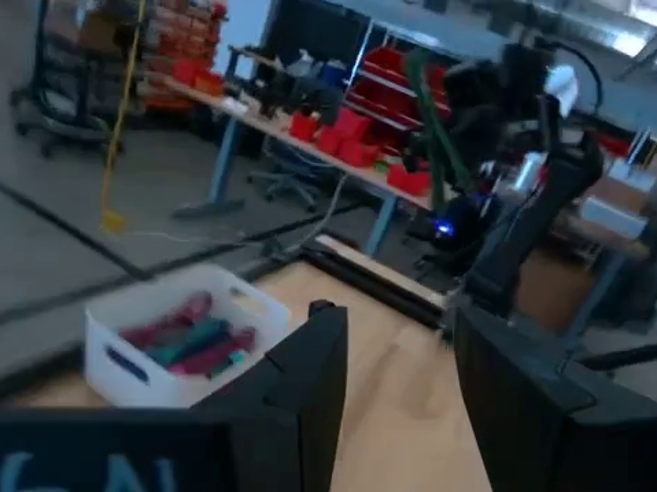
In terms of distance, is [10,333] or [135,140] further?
[135,140]

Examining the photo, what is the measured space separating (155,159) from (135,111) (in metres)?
0.76

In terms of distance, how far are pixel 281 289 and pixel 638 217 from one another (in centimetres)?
189.9

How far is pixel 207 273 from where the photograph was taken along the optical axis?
0.59 meters

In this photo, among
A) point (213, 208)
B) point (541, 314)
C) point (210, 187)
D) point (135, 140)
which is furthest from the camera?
point (135, 140)

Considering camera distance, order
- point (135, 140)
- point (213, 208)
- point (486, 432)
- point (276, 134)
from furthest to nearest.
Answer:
point (135, 140), point (213, 208), point (276, 134), point (486, 432)

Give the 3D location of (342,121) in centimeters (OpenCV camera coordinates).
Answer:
(7.8, -67.2, 240.2)

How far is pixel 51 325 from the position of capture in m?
1.73

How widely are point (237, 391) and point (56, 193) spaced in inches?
119.19

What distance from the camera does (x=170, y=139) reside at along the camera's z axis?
14.539 ft

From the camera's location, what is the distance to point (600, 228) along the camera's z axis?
194.3 cm

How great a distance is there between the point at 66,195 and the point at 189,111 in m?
2.21

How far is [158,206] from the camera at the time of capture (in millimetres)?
2979

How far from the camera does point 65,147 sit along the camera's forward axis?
332.6 cm

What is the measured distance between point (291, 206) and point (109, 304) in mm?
3443

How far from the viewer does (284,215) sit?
3602 mm

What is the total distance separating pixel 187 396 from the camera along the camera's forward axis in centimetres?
40.8

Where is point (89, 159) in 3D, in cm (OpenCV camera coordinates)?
(-167.7, -61.0, 328.4)

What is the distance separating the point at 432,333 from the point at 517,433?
0.76m

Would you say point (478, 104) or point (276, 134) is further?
point (276, 134)

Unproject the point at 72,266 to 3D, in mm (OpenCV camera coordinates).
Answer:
(-1150, 94, 2097)

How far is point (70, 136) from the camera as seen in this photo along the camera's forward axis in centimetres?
326.9
